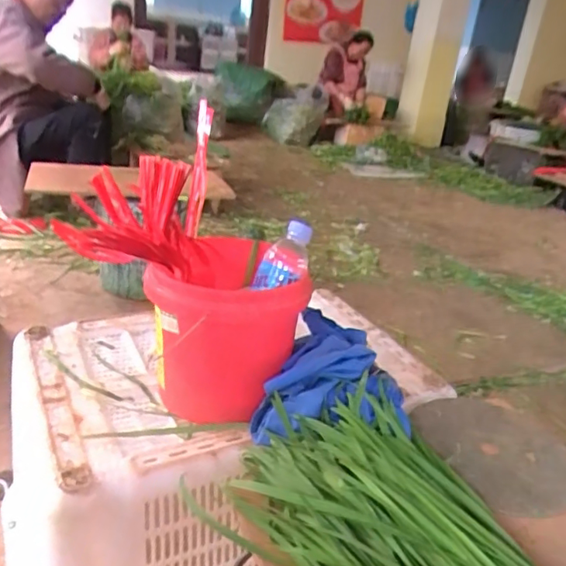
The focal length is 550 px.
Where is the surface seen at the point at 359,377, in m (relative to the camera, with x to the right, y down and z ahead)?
(0.093, 0.115, 0.671)

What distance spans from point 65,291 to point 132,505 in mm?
1417

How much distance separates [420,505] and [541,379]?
1351 millimetres

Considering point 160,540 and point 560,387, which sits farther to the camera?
point 560,387

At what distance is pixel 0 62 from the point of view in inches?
81.23

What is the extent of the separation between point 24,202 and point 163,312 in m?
1.943

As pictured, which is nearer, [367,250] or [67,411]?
[67,411]

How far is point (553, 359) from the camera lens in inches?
72.16

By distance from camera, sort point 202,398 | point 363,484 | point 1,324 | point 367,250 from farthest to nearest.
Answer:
point 367,250 > point 1,324 > point 202,398 > point 363,484

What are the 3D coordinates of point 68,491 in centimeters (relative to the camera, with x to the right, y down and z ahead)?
(-22.4, 21.9, 57.4)

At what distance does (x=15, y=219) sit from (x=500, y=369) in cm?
197.1

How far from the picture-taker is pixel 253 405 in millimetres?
702

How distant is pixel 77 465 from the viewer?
62.0 centimetres

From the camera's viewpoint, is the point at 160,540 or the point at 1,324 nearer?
the point at 160,540

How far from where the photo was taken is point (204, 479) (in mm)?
632

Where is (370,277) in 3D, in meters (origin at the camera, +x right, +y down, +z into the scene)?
(0.377, -0.025, 2.373)

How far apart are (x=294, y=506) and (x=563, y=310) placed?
6.581ft

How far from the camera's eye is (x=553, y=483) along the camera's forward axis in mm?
651

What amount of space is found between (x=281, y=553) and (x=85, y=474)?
0.779 feet

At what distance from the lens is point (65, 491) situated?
577mm

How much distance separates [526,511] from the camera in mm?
611

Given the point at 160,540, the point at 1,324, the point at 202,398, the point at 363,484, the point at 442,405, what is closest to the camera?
the point at 363,484

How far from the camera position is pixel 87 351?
0.846 m
